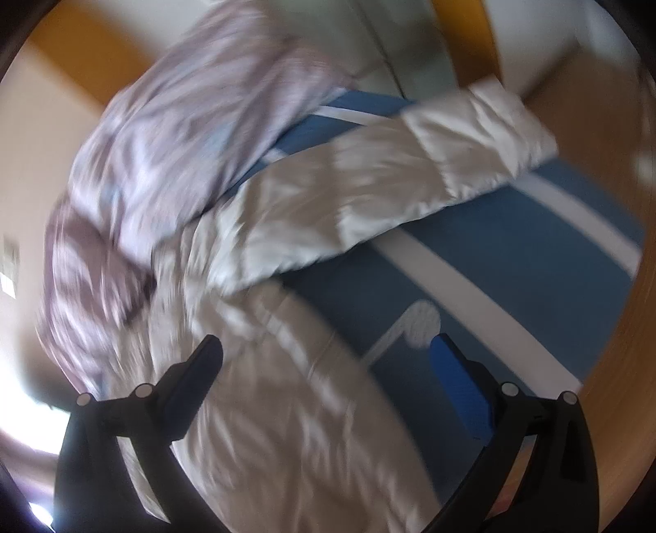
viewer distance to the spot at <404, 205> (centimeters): 18.9
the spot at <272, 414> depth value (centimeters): 15.3
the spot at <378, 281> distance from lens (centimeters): 21.1
